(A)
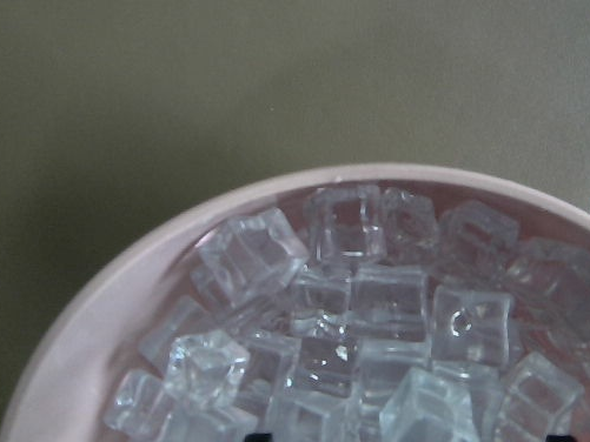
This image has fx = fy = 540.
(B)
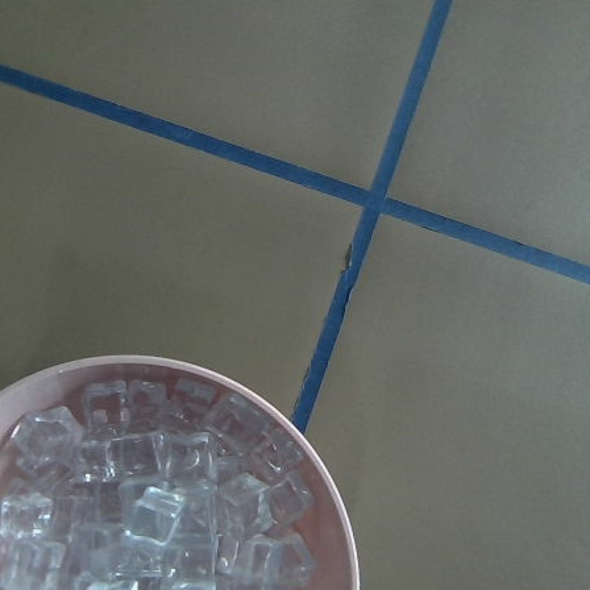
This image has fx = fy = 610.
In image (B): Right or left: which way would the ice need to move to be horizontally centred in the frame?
right
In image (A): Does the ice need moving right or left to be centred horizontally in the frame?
left
